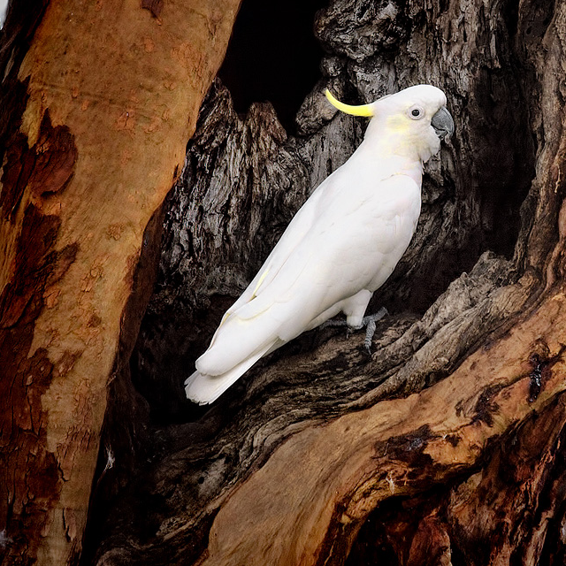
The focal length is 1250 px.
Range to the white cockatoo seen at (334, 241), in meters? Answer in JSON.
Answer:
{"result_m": 1.42}
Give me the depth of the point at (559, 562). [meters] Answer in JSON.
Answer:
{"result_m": 1.32}
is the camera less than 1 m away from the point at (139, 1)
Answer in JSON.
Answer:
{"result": false}
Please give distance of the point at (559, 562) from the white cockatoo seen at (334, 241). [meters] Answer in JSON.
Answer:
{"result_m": 0.42}
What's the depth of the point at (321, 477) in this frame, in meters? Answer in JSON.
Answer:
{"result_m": 1.26}
